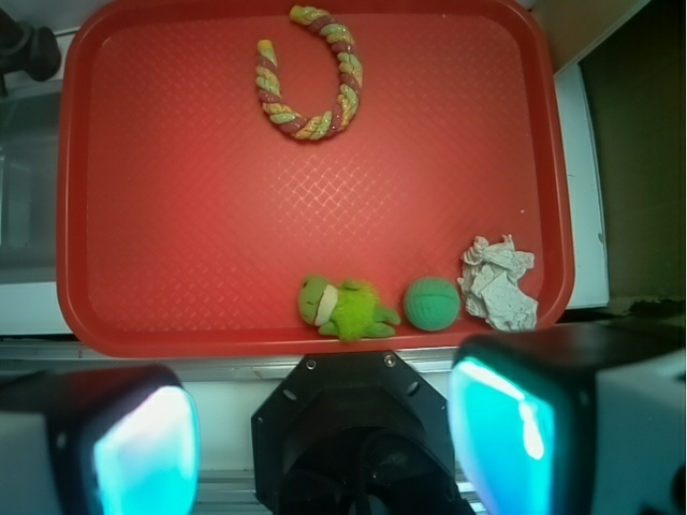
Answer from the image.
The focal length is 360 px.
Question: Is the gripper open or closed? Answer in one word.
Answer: Open

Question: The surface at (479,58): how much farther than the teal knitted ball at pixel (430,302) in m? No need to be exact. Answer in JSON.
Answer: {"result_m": 0.04}

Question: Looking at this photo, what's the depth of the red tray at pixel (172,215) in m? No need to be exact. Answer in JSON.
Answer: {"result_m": 0.28}

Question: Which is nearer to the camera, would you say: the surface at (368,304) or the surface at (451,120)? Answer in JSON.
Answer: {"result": "surface at (368,304)"}

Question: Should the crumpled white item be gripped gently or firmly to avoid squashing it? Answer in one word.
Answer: Gently

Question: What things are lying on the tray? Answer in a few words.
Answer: Twisted rope, plush toy, ball, crumpled paper

